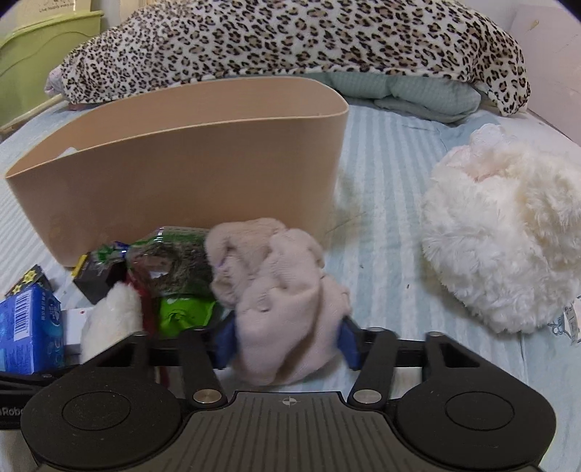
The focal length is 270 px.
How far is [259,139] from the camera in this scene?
0.14 metres

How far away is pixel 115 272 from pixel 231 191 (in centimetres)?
10.8

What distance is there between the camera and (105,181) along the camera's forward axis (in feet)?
0.45

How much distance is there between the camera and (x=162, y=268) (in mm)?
156

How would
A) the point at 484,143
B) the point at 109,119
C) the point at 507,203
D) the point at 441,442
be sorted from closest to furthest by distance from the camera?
the point at 441,442 < the point at 507,203 < the point at 484,143 < the point at 109,119

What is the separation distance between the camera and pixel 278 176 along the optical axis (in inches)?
6.12

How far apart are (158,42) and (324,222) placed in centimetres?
69.4

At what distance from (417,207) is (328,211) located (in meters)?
0.13

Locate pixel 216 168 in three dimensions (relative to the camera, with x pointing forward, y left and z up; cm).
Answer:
(14.4, 4.0, 4.9)

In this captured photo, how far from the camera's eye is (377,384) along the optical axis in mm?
63

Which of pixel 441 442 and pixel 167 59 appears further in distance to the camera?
pixel 167 59

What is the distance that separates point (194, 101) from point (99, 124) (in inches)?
5.18

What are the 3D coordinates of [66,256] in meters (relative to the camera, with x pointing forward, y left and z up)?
(0.186, 0.201, -0.001)

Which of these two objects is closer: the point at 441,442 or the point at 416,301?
the point at 441,442

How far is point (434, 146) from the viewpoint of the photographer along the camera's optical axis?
1.368ft

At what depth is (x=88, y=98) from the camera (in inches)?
23.55

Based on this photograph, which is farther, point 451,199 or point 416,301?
point 416,301

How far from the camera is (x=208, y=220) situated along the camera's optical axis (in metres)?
0.17

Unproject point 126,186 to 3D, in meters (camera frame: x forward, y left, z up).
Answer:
(0.141, 0.099, 0.042)

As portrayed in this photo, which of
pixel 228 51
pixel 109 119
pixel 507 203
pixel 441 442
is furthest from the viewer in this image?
pixel 228 51

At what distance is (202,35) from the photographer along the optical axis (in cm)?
46.3

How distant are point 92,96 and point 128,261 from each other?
869 millimetres

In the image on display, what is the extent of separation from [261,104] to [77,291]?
0.917ft
